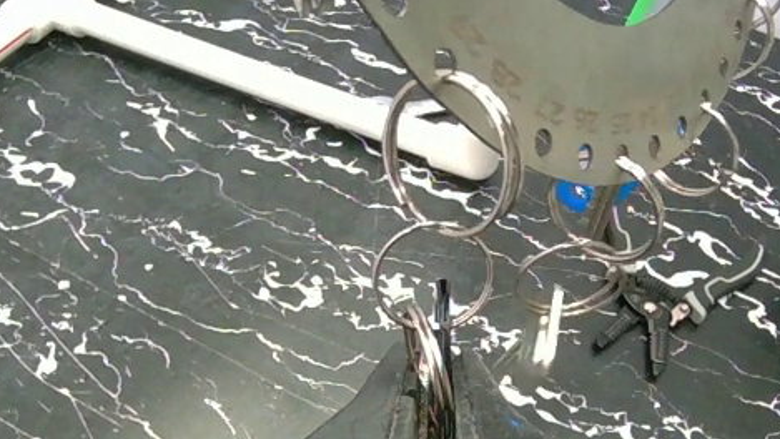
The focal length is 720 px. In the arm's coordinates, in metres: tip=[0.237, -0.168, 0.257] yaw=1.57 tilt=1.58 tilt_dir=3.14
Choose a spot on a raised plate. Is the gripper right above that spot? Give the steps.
Raised plate: at (536, 52)
Spot straight below the gripper: (434, 358)
Offset right in the picture ≈ 0.006 m
Offset up in the picture ≈ 0.010 m
Picture right, in the arm's axes = (cos(yaw), sin(yaw)) = (cos(1.57), sin(1.57)) = (0.001, 1.000)
Picture up, in the arm's axes = (-sin(yaw), cos(yaw)) = (-1.000, 0.001)
Move = offset right × picture right + offset up × picture up = 0.006 × (0.001, 1.000) + 0.010 × (-1.000, 0.001) = (-0.010, 0.006) m
New position = tip + move = (0.237, -0.168) + (-0.010, 0.006) = (0.227, -0.162) m
Distance to move = √((-0.010)² + 0.006²) = 0.012 m
Lined up (within 0.02 m)? 0.012 < 0.02, so yes
